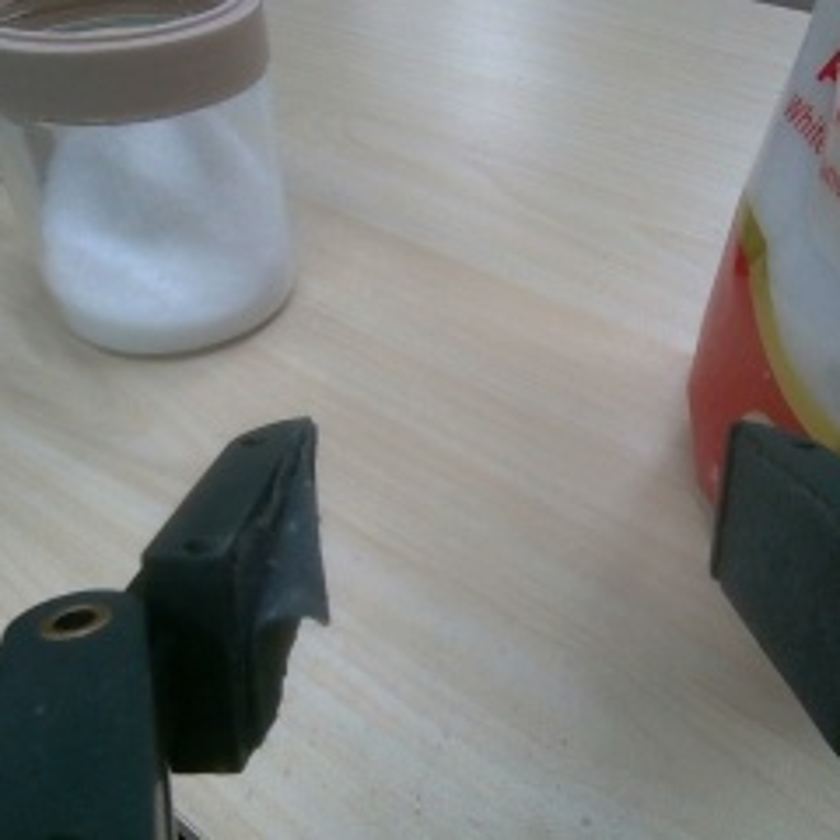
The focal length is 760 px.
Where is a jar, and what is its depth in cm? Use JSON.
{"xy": [117, 85], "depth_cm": 17.7}
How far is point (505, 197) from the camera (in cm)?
31.2
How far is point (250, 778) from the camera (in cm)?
15.0
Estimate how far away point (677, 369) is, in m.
0.238
